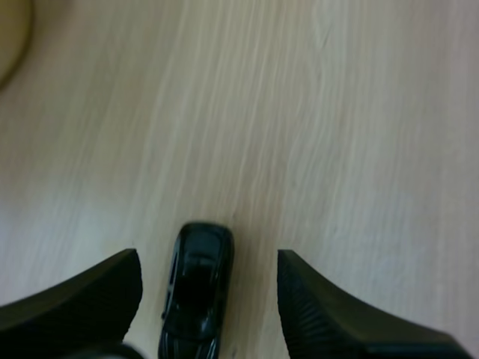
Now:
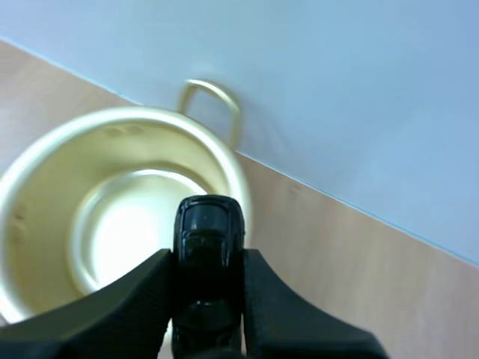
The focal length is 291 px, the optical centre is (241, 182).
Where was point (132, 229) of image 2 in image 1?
out of view
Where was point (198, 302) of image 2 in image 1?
moved
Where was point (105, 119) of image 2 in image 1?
out of view
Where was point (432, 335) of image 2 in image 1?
[324, 30]
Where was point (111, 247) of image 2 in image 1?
out of view
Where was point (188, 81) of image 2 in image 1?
out of view
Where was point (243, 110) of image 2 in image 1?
out of view
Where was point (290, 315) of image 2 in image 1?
on the gripper
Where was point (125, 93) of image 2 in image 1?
out of view
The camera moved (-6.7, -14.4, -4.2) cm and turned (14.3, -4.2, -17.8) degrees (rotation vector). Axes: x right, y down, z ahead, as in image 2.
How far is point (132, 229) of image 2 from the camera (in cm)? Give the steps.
In image 1: out of view, so can't triangulate
Depth by eye ~ 24.5 cm
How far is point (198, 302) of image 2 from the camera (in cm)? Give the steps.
In image 1: it moved, so can't triangulate
Depth by eye ~ 10.6 cm
